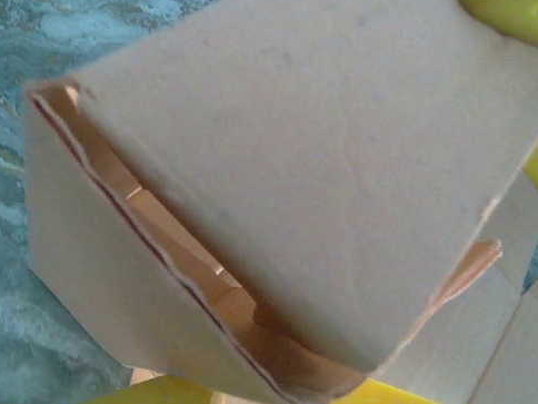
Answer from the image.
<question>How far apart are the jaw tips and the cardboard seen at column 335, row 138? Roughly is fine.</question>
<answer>From the fingertips, the distance to the cardboard seen at column 335, row 138 comes to 62 millimeters.</answer>
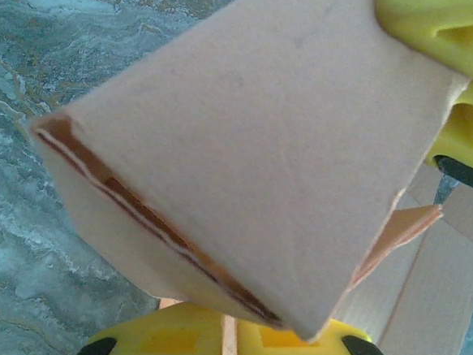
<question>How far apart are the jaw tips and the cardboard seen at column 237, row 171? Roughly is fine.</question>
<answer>From the fingertips, the distance to the cardboard seen at column 237, row 171 comes to 60 millimeters.</answer>
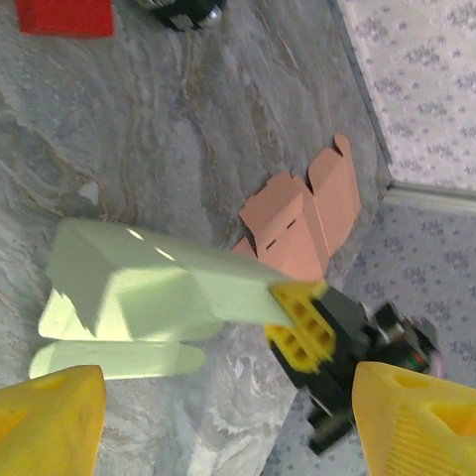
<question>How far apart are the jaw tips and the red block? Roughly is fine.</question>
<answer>From the fingertips, the distance to the red block comes to 288 millimeters.</answer>
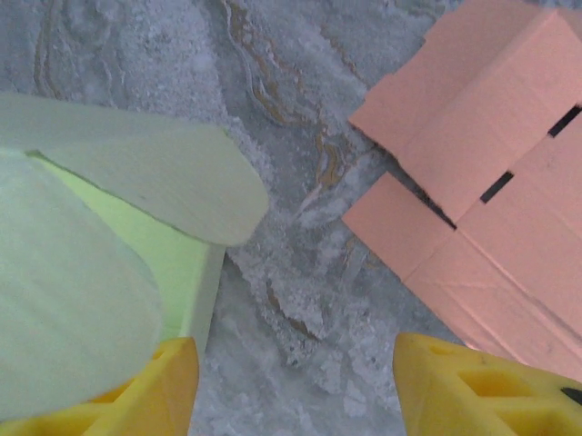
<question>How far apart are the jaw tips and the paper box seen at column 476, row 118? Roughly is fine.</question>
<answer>From the fingertips, the distance to the paper box seen at column 476, row 118 comes to 142 millimeters.</answer>
